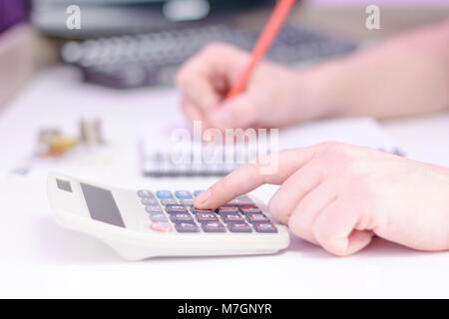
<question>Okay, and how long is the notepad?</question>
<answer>around 20.5 cm</answer>
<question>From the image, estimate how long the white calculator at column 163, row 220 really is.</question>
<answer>around 16.0 cm</answer>
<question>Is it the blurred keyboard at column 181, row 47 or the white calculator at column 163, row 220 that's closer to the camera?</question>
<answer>the white calculator</answer>
